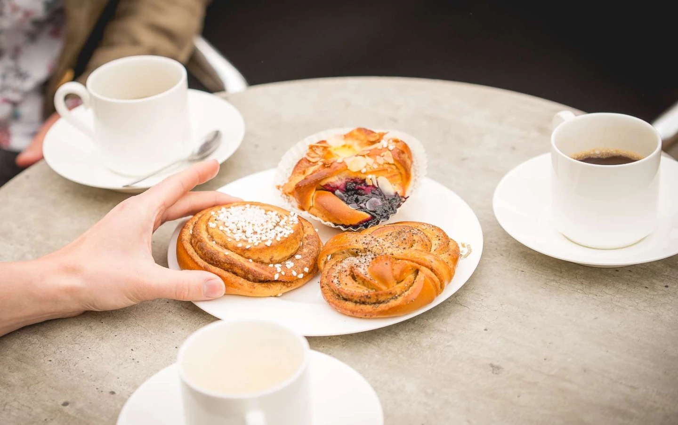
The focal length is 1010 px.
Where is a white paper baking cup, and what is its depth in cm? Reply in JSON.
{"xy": [323, 135], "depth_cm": 81.7}
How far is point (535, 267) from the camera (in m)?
0.712
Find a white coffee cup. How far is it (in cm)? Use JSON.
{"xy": [134, 112], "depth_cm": 76.5}
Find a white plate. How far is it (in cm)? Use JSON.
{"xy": [308, 297], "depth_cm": 68.2}
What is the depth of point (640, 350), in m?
0.643
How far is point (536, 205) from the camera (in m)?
0.742
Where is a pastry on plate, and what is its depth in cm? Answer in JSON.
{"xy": [387, 269], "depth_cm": 66.0}
